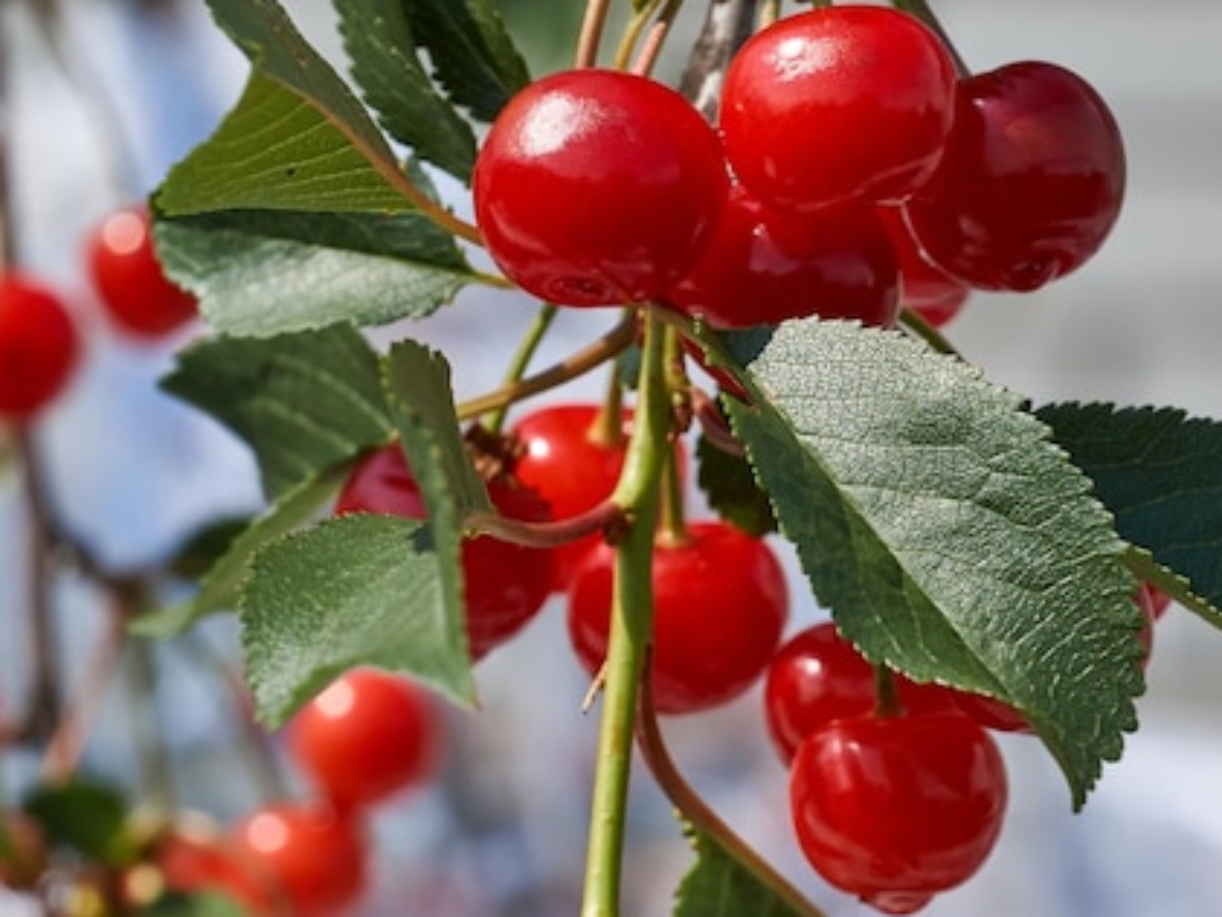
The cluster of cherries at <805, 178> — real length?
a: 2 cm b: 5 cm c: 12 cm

b: 5 cm

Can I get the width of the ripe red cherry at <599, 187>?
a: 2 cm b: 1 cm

a: 2 cm

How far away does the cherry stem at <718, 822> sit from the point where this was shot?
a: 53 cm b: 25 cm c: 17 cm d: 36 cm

d: 36 cm

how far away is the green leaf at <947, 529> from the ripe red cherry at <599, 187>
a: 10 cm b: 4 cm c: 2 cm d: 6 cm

b: 4 cm

